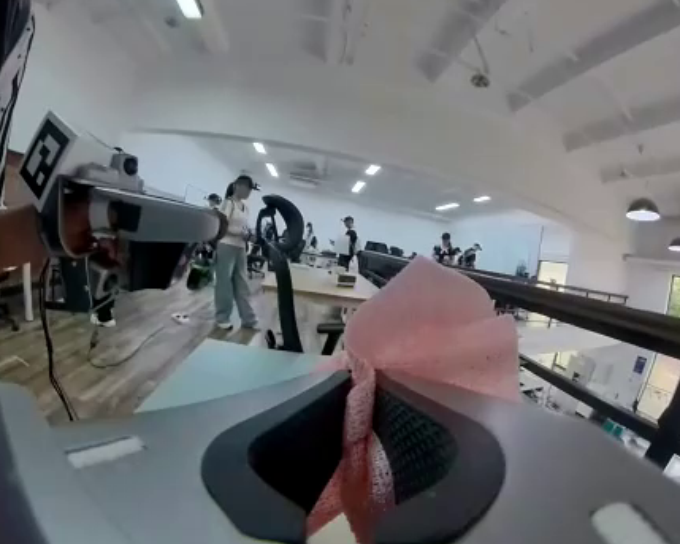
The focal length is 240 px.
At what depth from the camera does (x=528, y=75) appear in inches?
82.22

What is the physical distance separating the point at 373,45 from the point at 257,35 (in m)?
1.457

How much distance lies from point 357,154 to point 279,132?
3.410 feet

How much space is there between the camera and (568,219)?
136.37 inches

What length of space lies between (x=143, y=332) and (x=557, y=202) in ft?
20.697

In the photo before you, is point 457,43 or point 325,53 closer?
point 457,43

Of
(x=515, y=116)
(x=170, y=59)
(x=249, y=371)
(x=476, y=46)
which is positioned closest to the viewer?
(x=249, y=371)

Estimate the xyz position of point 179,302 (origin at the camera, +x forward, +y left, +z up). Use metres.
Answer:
(2.824, 2.065, -0.414)

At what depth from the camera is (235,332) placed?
244.8 cm

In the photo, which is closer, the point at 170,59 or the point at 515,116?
the point at 170,59

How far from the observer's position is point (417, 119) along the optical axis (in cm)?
282.1

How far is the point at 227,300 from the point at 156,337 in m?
0.805

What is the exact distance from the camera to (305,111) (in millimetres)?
2670

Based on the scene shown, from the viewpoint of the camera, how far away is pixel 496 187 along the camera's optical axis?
3.166 meters

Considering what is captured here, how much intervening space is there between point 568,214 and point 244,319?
5.772 m

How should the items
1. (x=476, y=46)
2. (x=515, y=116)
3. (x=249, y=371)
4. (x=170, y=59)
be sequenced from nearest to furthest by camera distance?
(x=249, y=371) → (x=476, y=46) → (x=170, y=59) → (x=515, y=116)

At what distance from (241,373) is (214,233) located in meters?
0.400

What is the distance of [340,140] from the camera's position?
280.7 cm

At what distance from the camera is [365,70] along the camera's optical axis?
2.585 m

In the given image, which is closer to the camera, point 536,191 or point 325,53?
point 325,53

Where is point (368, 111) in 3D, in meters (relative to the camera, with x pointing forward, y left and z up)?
(2.742, -0.352, 2.110)

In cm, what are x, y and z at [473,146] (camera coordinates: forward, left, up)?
(298.6, -199.0, 186.7)

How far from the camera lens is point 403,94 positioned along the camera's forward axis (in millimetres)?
2714
